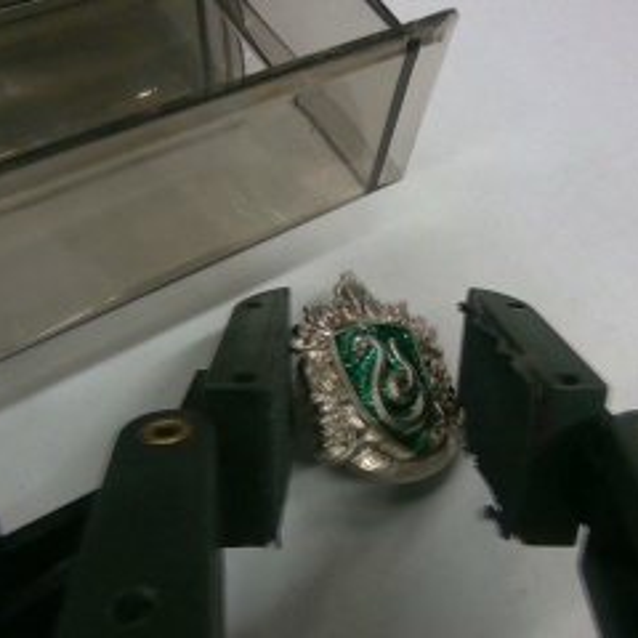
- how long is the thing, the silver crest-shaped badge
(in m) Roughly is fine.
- 0.04 meters
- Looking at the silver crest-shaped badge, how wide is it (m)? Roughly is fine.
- 0.02 meters
